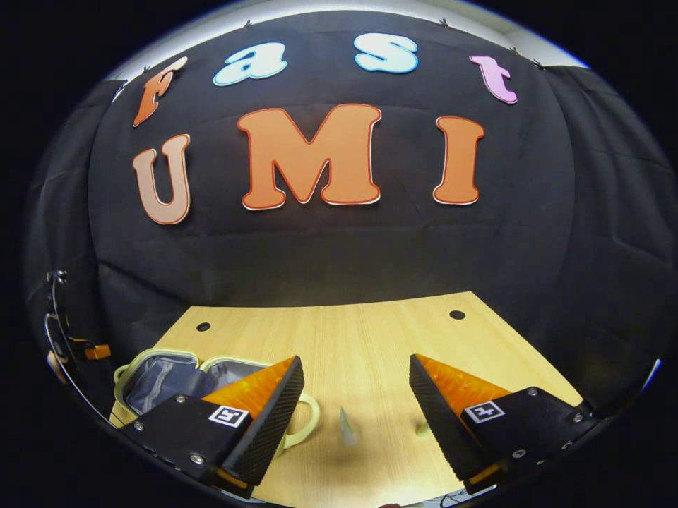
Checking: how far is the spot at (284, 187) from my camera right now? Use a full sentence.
Seen from the camera, the spot at (284, 187) lies at a depth of 0.552 metres.
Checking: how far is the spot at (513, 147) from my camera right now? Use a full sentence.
Seen from the camera, the spot at (513, 147) lies at a depth of 0.498 metres.
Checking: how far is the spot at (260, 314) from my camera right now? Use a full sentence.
Seen from the camera, the spot at (260, 314) lies at a depth of 0.715 metres.
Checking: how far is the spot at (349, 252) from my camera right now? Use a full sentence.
Seen from the camera, the spot at (349, 252) lies at a depth of 0.658 metres.
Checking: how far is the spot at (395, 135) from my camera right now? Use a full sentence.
Seen from the camera, the spot at (395, 135) lies at a depth of 0.500 metres.
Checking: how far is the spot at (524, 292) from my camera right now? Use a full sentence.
Seen from the camera, the spot at (524, 292) lies at a depth of 0.694 metres.
